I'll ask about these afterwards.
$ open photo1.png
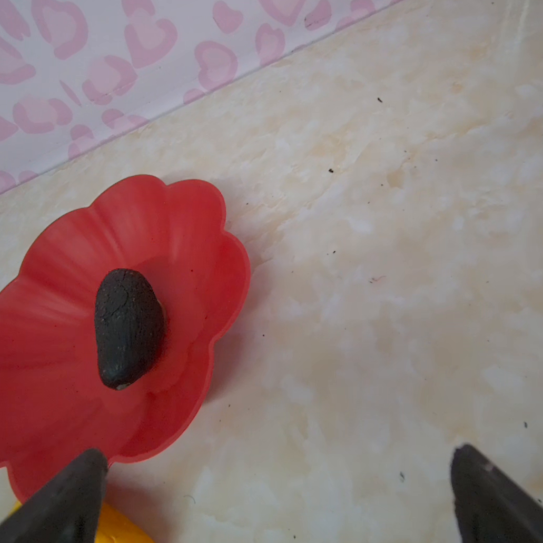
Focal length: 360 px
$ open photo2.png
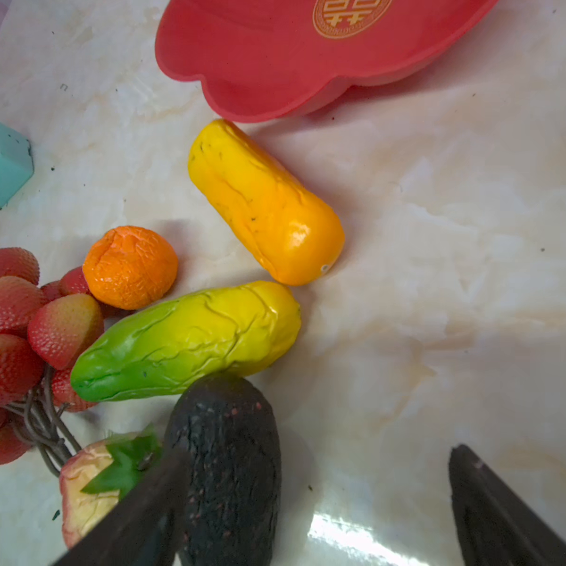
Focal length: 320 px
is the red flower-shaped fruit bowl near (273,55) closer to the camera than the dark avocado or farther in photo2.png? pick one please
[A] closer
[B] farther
[B]
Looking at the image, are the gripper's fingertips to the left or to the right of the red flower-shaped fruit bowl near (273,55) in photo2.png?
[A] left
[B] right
[B]
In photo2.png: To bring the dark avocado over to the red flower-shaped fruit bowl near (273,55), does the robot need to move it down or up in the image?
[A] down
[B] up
[B]
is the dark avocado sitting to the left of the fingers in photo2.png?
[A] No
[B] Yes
[B]
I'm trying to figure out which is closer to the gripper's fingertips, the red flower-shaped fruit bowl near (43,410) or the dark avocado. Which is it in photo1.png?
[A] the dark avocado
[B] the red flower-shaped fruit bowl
[A]
